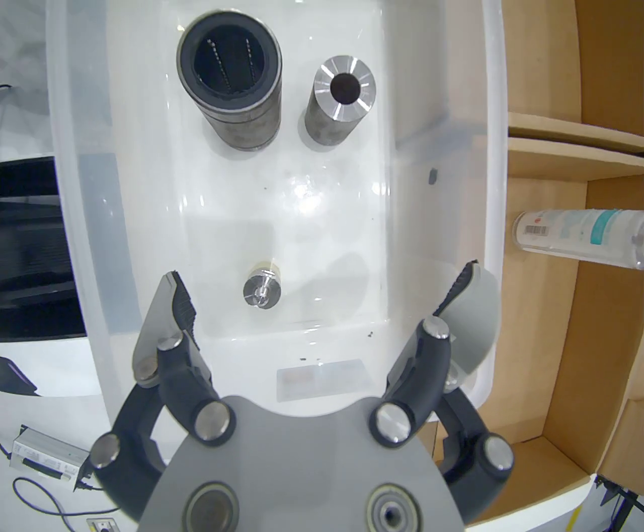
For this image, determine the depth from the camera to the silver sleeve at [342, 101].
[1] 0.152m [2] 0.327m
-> [1] 0.152m
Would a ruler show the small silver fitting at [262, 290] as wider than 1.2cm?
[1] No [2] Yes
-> [2] Yes
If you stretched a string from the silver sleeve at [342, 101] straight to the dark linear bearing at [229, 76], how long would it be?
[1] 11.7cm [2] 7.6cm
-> [2] 7.6cm
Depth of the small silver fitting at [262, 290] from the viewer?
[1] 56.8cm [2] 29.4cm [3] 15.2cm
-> [3] 15.2cm
